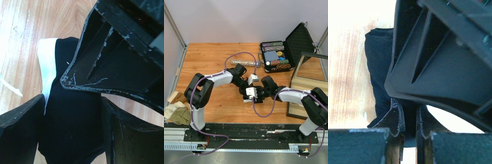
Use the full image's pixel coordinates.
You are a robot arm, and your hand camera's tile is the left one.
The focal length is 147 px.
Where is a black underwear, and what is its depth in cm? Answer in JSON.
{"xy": [73, 116], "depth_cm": 13.2}
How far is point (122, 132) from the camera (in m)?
0.072
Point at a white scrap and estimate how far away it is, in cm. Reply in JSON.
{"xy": [11, 86], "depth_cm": 15.5}
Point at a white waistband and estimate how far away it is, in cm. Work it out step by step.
Location: (48, 68)
Edge pixels: (44, 113), (47, 38)
Apparent size = √((47 − 44)² + (113 − 38)²) = 75 px
True size ≈ 7.8 cm
Distance = focal length × true size / apparent size = 147 × 7.8 / 75 = 15.3 cm
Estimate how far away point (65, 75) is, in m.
0.140
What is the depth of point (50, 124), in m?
0.134
